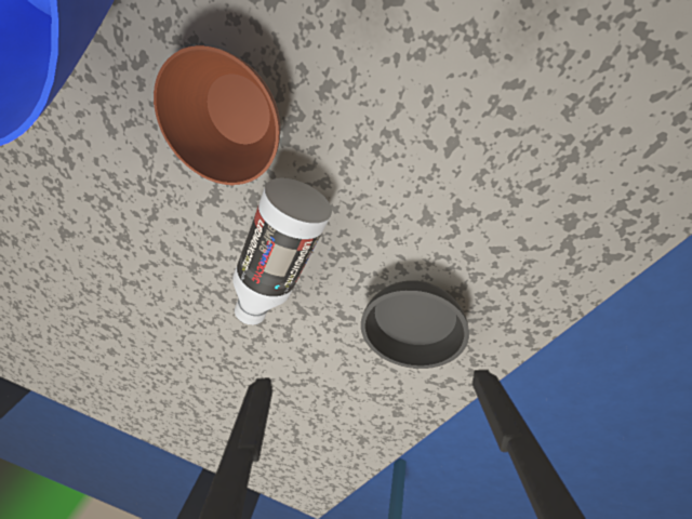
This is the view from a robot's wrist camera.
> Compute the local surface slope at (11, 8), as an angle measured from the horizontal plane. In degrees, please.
61 degrees.
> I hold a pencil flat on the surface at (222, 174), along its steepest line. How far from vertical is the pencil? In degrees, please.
18 degrees.
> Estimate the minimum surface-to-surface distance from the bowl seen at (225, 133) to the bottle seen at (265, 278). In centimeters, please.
0.9 cm.
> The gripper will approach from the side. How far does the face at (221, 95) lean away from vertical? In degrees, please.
90 degrees.
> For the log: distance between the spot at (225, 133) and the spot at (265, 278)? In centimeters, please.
11.5 cm.
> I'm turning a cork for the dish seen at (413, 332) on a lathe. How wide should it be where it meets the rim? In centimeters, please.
8.5 cm.
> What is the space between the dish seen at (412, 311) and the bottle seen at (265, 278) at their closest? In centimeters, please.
6.3 cm.
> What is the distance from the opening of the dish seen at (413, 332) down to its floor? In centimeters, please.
2.1 cm.
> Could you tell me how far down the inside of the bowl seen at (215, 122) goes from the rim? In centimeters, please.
3.3 cm.
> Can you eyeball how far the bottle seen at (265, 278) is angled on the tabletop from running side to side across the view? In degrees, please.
65 degrees.
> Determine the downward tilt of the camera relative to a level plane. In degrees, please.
54 degrees.
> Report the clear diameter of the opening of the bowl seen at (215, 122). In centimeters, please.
8.4 cm.
